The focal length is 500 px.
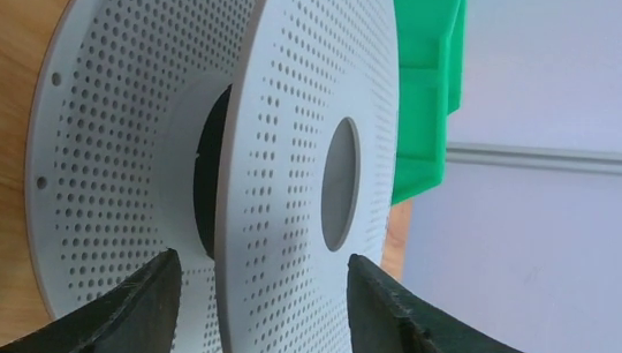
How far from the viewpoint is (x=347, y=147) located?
0.209m

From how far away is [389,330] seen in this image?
100 millimetres

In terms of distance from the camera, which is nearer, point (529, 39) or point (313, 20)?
point (313, 20)

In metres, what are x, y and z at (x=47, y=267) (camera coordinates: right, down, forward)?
(-0.080, 0.027, 0.143)

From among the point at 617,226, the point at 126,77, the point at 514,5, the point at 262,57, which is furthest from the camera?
the point at 617,226

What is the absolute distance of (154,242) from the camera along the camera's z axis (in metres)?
0.193

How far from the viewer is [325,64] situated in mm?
163

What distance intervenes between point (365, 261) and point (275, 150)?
0.126 feet

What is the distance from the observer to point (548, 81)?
2.062ft

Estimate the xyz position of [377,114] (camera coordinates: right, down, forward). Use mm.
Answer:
(30, -29, 239)

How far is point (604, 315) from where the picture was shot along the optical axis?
0.803 meters

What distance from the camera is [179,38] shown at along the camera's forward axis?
0.647 ft

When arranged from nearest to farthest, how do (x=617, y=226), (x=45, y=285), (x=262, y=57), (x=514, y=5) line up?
(x=262, y=57), (x=45, y=285), (x=514, y=5), (x=617, y=226)

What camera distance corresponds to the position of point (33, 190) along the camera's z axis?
0.446 feet

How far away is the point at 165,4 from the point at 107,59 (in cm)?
4.0

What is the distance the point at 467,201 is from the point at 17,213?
2.792 ft

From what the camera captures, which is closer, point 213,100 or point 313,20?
point 313,20

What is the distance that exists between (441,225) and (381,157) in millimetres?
687

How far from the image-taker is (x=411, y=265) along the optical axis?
90.7cm

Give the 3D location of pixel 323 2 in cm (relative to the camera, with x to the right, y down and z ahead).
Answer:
(0.3, -5.2, 15.5)

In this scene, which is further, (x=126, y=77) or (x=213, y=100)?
(x=213, y=100)

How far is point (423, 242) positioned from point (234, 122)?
0.838m

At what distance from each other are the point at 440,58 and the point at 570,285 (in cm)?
61.3
